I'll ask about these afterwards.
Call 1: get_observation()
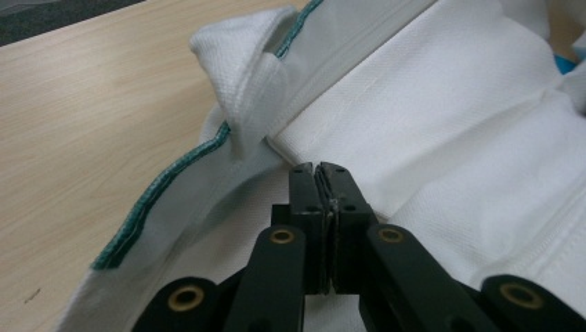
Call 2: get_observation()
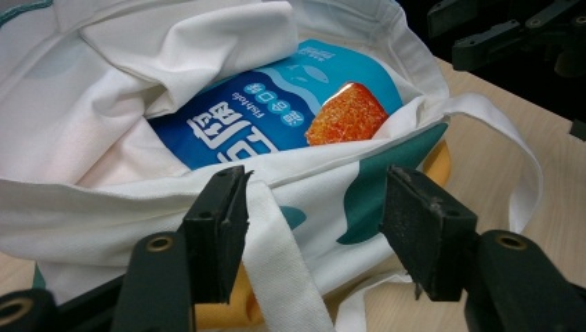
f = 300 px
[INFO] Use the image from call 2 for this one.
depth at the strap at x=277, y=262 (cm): 12.2
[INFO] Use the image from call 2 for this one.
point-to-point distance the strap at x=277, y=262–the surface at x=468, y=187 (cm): 27.4
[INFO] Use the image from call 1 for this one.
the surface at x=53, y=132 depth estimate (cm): 21.2
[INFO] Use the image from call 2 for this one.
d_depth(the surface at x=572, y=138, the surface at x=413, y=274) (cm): 31.4
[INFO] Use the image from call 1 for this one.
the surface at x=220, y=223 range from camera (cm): 18.9
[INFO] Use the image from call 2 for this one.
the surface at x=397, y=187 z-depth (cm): 9.2
